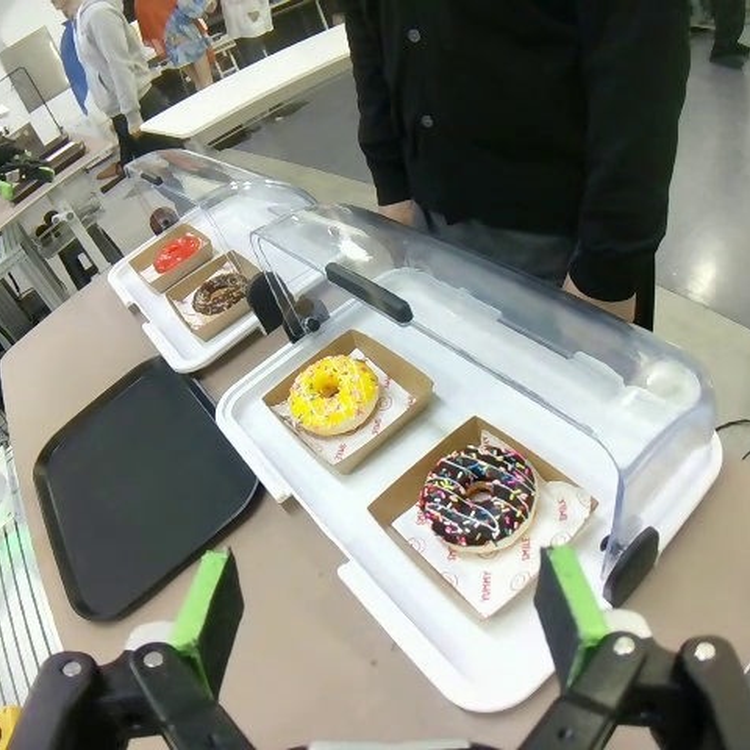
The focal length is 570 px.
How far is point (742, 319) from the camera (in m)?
1.265
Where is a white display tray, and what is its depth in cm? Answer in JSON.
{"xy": [492, 663], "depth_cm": 36.6}
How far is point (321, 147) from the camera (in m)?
2.918
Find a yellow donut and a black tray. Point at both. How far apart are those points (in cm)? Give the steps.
Yellow donut: at (336, 394), depth ~ 56.3 cm
Black tray: at (141, 480), depth ~ 66.7 cm
Offset in the image plane ~ 26.9 cm
Depth offset = 66.7 - 56.3 = 10.4 cm
Distance = sqrt(offset in the image plane**2 + depth offset**2) = sqrt(26.9**2 + 10.4**2) = 28.8 cm
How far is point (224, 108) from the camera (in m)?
1.610
